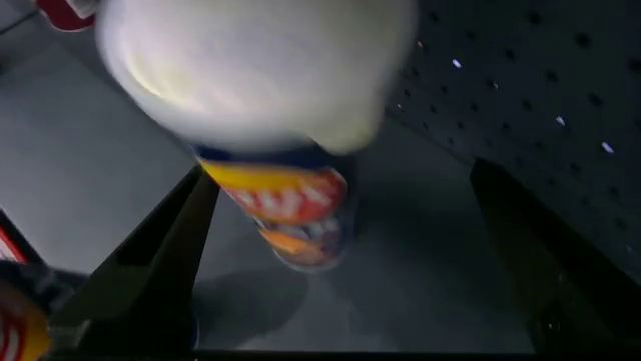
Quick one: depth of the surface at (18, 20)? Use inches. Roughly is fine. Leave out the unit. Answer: 15
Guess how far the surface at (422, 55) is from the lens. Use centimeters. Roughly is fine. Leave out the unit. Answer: 24
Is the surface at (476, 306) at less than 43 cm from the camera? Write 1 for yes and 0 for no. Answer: 1
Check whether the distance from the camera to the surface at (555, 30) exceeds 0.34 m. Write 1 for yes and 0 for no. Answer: 0
